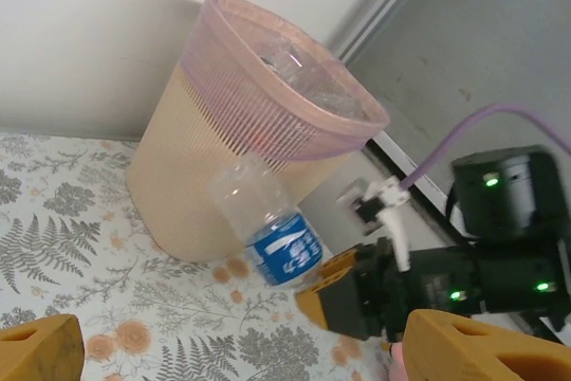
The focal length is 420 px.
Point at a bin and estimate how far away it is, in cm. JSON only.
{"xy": [178, 173], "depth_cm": 52.4}
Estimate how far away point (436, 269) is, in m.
0.332
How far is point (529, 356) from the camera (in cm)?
7.0
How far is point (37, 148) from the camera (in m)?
0.589
